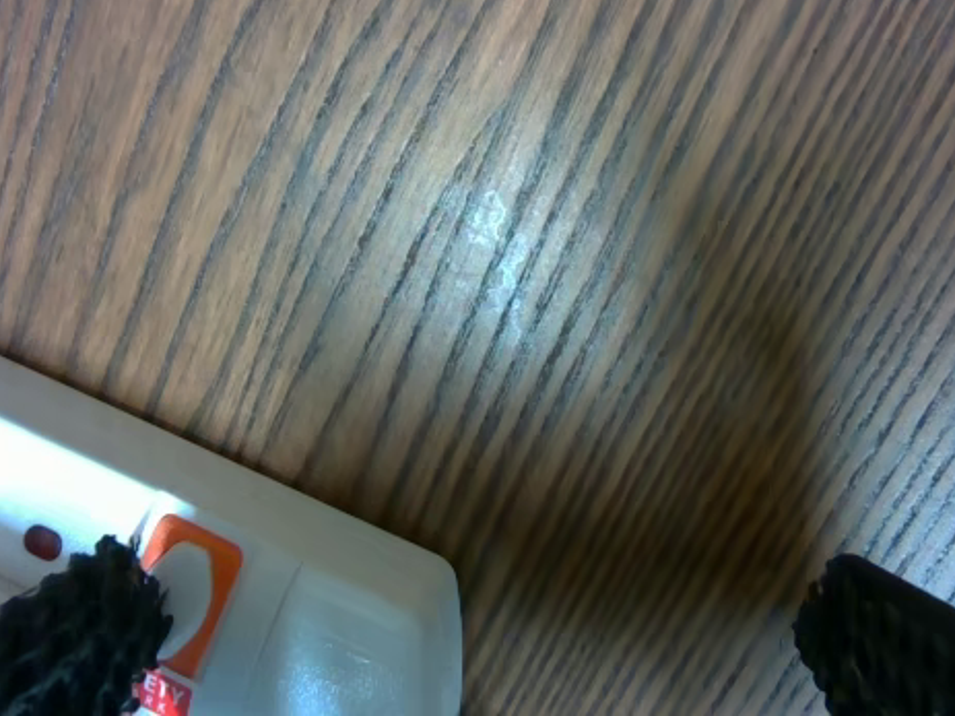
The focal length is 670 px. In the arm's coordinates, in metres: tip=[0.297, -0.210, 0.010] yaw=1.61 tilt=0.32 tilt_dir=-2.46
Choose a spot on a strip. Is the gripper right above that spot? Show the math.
Strip: at (339, 613)
Going straight down, the gripper lands at: (519, 529)
Gap right in the picture ≈ -0.023 m
Gap up in the picture ≈ -0.006 m
Picture right, in the arm's axes = (cos(yaw), sin(yaw)) = (cos(1.61), sin(1.61)) = (-0.039, 0.999)
Picture up, in the arm's axes = (-sin(yaw), cos(yaw)) = (-0.999, -0.039)
Move = gap right × picture right + gap up × picture up = -0.023 × (-0.039, 0.999) + (-0.006) × (-0.999, -0.039) = (0.007, -0.023) m
Goal = tip + move = (0.297, -0.210) + (0.007, -0.023) = (0.304, -0.233) m
Distance to move = √(0.007² + (-0.023)²) = 0.024 m
Lined up (within 0.02 m)? 0.024 ≥ 0.02, so no
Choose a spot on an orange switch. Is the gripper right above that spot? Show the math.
Orange switch: at (196, 572)
Going straight down, the gripper lands at: (519, 529)
Gap right in the picture ≈ -0.046 m
Gap up in the picture ≈ -0.002 m
Picture right, in the arm's axes = (cos(yaw), sin(yaw)) = (cos(1.61), sin(1.61)) = (-0.039, 0.999)
Picture up, in the arm's axes = (-sin(yaw), cos(yaw)) = (-0.999, -0.039)
Move = gap right × picture right + gap up × picture up = -0.046 × (-0.039, 0.999) + (-0.002) × (-0.999, -0.039) = (0.004, -0.046) m
Goal = tip + move = (0.297, -0.210) + (0.004, -0.046) = (0.301, -0.256) m
Distance to move = √(0.004² + (-0.046)²) = 0.046 m
Lined up (within 0.02 m)? 0.046 ≥ 0.02, so no
